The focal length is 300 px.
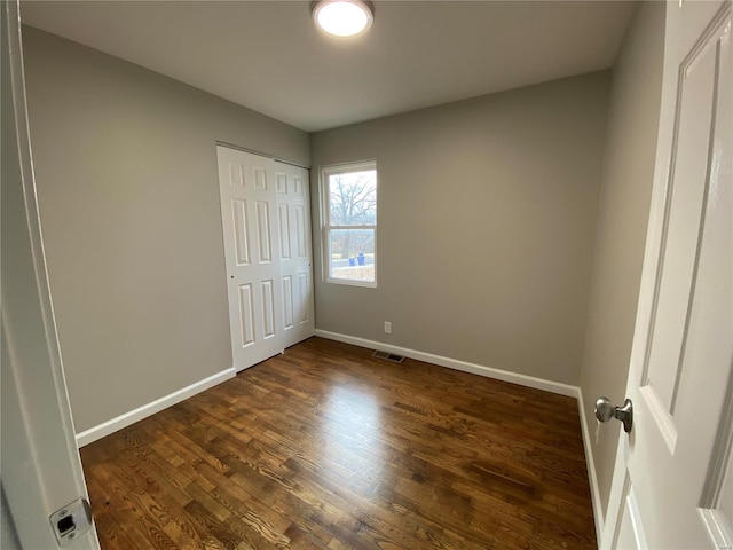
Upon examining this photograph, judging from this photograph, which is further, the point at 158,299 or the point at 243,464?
the point at 158,299

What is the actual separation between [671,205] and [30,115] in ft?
9.08

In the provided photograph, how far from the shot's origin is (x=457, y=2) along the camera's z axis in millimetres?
1479

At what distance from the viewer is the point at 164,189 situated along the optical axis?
225 cm

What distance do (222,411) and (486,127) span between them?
123 inches

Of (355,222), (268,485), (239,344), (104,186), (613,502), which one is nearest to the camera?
(613,502)

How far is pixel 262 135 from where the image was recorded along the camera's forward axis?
9.64 ft

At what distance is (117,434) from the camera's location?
6.74 feet

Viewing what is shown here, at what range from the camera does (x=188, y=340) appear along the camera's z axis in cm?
248

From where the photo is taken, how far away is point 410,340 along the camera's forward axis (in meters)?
3.20

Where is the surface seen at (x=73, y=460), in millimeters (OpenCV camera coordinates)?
(-456, 288, 467)

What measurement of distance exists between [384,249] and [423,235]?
462mm

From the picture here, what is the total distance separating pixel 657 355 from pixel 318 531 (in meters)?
1.52

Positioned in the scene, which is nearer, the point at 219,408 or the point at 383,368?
the point at 219,408

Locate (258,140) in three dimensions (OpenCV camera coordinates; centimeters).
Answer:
(-105, -130, 290)

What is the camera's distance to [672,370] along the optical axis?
53cm

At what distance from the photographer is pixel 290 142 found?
326 cm

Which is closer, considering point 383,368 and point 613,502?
point 613,502

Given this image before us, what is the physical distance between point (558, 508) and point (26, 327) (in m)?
2.09

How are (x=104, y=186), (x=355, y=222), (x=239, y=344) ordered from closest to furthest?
(x=104, y=186) → (x=239, y=344) → (x=355, y=222)

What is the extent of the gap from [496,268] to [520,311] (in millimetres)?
414

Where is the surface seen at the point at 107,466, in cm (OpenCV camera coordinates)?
(-154, 114, 178)

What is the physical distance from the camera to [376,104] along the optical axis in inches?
106
